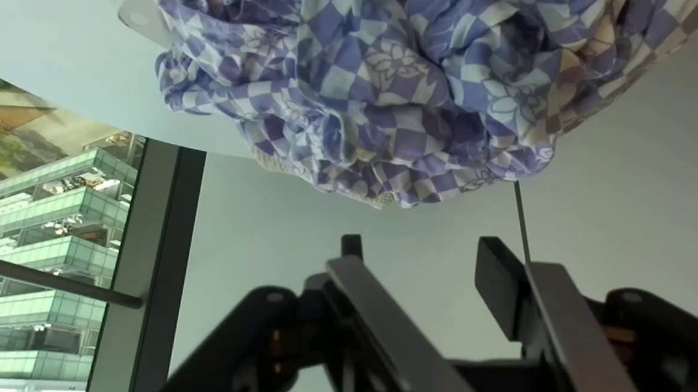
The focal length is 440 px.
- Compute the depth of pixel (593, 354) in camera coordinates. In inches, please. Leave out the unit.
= 3.5
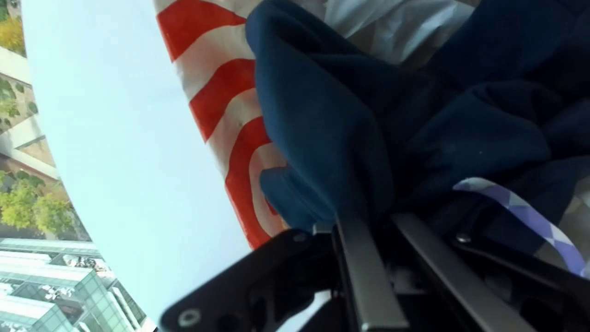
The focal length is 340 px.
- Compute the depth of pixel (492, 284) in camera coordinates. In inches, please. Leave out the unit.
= 4.3
